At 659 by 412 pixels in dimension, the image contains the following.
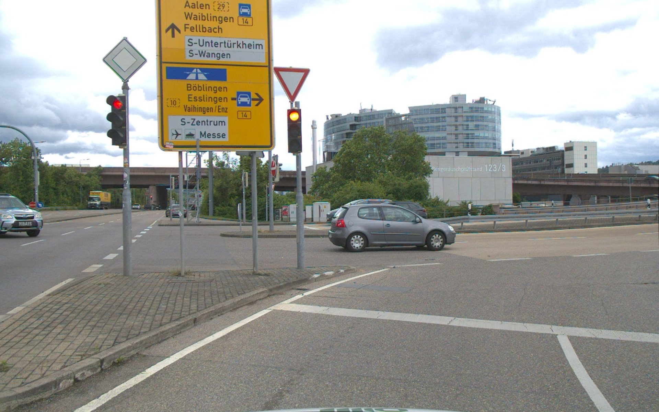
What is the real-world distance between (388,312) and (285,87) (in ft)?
20.3

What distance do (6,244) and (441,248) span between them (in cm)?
1497

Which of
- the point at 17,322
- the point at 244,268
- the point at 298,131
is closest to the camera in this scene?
the point at 17,322

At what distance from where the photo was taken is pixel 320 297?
8763mm

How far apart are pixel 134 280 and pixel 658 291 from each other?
9366 millimetres

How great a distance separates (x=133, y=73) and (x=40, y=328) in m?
5.98

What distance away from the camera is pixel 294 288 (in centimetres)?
971

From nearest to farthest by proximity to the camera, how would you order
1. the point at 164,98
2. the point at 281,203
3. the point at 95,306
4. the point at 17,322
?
the point at 17,322
the point at 95,306
the point at 164,98
the point at 281,203

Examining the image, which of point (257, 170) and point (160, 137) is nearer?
point (160, 137)

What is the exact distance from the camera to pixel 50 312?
6839 millimetres

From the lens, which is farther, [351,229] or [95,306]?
[351,229]

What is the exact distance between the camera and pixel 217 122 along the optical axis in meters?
10.9

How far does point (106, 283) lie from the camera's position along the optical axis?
31.5 feet

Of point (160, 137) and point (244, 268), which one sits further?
point (244, 268)

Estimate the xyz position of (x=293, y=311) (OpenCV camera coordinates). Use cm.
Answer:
(-58, 144, 770)

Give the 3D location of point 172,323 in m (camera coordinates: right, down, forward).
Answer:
(-1.89, 1.34, 6.44)

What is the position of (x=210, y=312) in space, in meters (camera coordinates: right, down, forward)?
(-1.57, 1.33, 7.00)

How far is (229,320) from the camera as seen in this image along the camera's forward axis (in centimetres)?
700

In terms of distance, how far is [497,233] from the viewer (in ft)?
84.7

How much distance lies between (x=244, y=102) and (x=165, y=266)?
4879mm

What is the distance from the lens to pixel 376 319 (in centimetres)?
721

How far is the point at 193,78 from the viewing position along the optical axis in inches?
427

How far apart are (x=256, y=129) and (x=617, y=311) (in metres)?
7.09
